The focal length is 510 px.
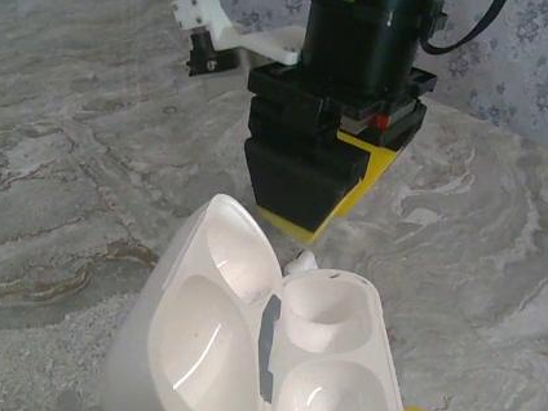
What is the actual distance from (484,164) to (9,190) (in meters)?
0.404

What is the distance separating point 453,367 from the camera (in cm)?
28.8

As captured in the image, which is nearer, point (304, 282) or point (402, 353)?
point (304, 282)

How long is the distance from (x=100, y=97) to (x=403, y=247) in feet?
0.933

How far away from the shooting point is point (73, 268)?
30.2 cm

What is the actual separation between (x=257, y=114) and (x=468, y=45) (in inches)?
17.89

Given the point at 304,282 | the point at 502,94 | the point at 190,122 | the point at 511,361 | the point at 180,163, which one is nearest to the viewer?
the point at 304,282

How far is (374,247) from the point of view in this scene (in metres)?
0.363

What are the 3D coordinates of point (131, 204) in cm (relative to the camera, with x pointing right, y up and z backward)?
(-9.6, 0.0, -35.3)

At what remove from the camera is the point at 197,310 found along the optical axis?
7.0 cm

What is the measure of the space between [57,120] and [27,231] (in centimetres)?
12.8

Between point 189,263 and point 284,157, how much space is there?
7.31 inches

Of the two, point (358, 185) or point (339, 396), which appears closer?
point (339, 396)

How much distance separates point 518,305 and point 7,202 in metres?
0.349

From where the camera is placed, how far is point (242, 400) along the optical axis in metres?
0.064

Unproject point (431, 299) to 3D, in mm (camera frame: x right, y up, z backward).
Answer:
(106, -63, -331)

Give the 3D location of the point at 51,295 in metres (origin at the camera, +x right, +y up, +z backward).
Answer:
(-0.121, -0.050, -0.285)

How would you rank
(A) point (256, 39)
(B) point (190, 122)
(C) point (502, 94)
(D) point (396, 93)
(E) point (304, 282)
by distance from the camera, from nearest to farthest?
(E) point (304, 282)
(D) point (396, 93)
(A) point (256, 39)
(B) point (190, 122)
(C) point (502, 94)

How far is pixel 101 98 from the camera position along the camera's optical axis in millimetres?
451

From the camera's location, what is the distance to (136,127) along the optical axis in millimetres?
427

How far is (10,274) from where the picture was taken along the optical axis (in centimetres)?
29.2

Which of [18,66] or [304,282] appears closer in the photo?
[304,282]

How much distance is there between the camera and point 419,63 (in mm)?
652
